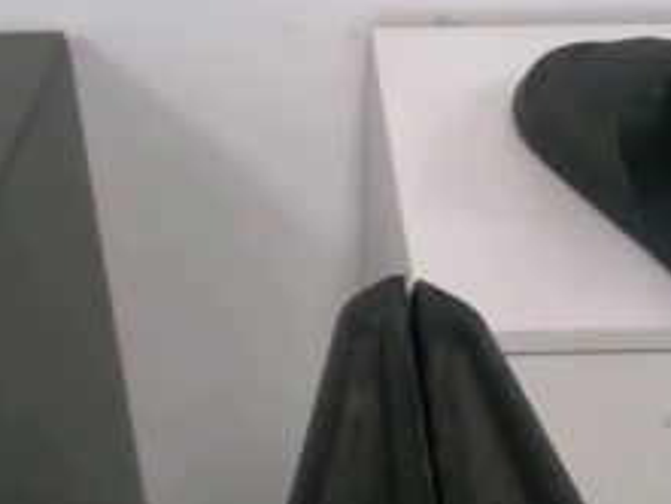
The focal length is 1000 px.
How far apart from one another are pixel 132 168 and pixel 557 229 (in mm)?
287

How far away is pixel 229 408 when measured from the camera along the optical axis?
2.242 ft

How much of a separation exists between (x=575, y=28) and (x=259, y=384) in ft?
1.001

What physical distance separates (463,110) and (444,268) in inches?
5.12

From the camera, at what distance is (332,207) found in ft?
1.955

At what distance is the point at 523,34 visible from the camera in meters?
0.529

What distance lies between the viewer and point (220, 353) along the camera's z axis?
65.6cm

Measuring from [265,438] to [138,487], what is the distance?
0.097 m

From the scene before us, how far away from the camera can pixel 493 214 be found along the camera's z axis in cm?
37.9

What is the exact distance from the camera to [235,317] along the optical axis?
64.0 centimetres

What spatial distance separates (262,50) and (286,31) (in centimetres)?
1.6

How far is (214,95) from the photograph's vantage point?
0.553 m

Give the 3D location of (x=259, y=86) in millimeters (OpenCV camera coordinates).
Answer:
(-42, -88, 552)

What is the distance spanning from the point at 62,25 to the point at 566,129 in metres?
0.273

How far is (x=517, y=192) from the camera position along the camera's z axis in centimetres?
39.3

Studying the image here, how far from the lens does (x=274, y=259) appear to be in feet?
2.015

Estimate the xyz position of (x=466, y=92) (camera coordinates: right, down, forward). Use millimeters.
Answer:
(60, -73, 474)

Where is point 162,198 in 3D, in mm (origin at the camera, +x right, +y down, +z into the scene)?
(-102, -29, 587)
